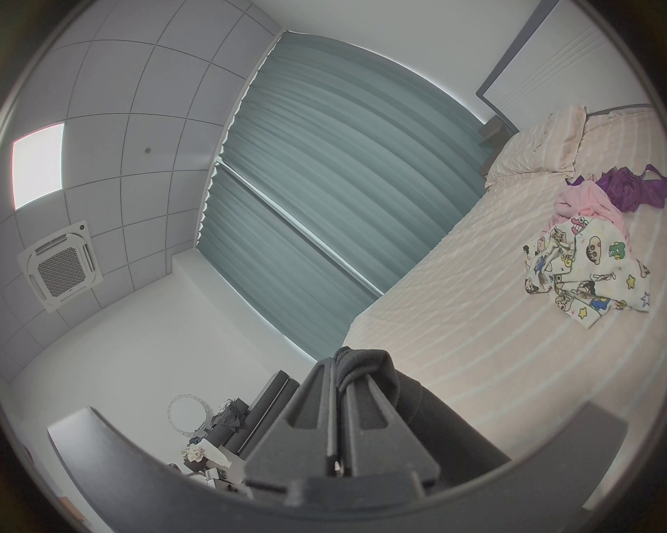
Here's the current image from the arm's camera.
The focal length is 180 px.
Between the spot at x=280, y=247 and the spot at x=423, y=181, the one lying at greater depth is the spot at x=280, y=247.
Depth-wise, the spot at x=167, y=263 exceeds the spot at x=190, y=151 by 0.76 m.
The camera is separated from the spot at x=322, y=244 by 1.81 m.
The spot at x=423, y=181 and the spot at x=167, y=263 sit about 3.59 m from each other.
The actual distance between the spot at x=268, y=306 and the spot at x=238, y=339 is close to 0.66 m.
